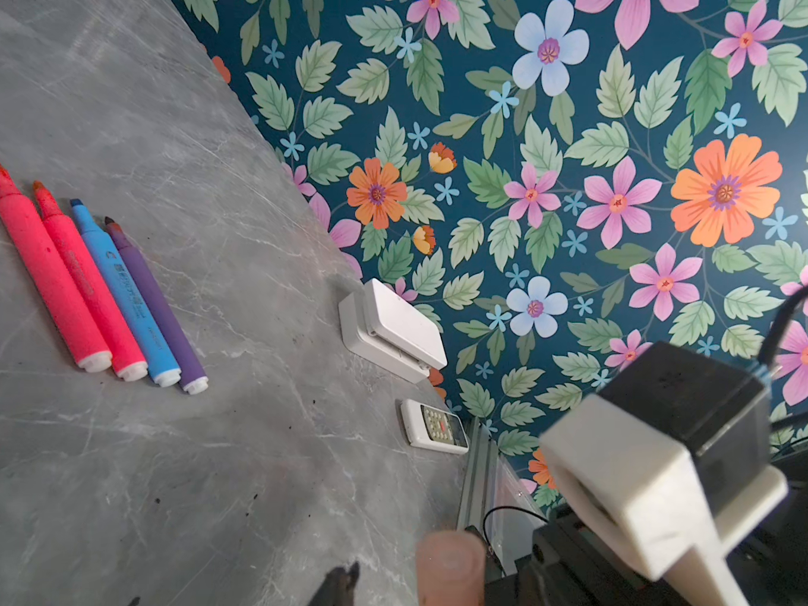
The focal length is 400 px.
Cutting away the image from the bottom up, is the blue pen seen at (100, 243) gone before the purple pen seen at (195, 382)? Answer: no
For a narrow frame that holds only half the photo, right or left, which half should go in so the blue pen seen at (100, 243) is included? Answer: left
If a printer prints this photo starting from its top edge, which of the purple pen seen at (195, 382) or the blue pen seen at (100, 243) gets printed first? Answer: the blue pen
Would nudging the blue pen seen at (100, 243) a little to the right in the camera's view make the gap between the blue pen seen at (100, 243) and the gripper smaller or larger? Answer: smaller
